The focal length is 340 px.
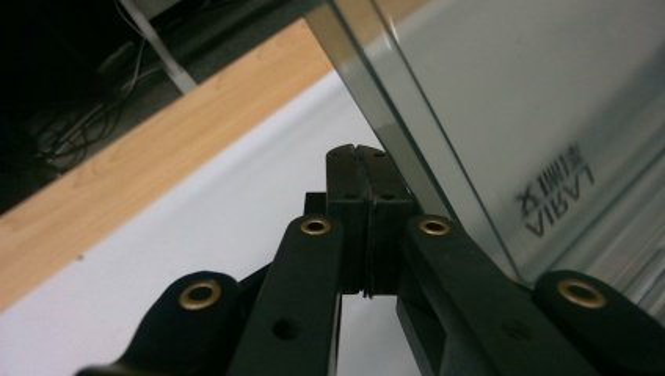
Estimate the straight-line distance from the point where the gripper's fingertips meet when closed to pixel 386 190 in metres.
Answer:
0.02

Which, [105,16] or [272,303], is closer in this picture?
[272,303]

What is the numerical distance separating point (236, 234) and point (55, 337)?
0.09 m

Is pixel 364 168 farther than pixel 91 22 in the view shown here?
No

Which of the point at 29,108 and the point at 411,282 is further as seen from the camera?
the point at 29,108

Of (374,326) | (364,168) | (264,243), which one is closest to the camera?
(364,168)

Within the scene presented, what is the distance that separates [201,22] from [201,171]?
5.756 feet

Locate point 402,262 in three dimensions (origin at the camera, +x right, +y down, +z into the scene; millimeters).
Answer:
(18, 19, 87)

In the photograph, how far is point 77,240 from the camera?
8.23 inches

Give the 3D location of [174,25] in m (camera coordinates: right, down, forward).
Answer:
(-0.769, -0.793, 1.649)

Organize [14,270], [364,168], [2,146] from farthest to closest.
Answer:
1. [2,146]
2. [14,270]
3. [364,168]

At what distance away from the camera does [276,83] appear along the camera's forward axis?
25.3 centimetres

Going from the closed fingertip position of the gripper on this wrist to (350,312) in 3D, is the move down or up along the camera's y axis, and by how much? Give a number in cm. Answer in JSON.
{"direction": "down", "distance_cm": 4.8}

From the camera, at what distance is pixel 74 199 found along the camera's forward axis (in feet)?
0.75

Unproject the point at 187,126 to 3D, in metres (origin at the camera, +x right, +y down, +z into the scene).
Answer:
(-0.106, -0.045, 0.248)

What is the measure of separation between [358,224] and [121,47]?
1914 millimetres

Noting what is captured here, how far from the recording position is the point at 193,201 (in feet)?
0.60

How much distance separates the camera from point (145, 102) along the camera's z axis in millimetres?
1392

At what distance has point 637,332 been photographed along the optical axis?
52mm

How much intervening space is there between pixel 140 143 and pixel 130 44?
5.509 ft

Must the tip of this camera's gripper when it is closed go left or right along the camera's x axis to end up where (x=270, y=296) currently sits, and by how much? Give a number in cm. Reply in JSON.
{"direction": "left", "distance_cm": 2.0}

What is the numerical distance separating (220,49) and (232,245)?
154.2 cm

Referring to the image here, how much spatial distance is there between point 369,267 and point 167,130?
216 millimetres

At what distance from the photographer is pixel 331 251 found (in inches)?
2.75

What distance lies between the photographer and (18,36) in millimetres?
1060

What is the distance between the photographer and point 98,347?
0.486 feet

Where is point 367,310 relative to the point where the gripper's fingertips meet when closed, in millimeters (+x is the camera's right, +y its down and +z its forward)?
(4, 47, 23)
